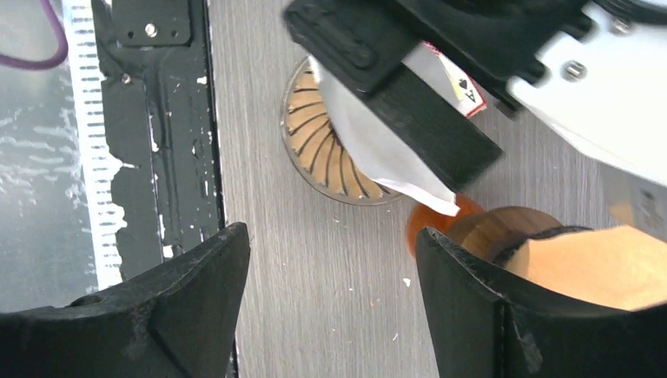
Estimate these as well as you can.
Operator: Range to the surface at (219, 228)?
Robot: 15.5in
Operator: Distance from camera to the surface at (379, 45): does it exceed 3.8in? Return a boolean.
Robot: true
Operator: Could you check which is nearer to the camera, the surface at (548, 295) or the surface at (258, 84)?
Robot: the surface at (548, 295)
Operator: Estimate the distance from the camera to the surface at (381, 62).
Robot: 5.4in
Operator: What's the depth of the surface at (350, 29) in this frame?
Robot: 5.5in
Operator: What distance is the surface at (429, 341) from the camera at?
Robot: 16.8in
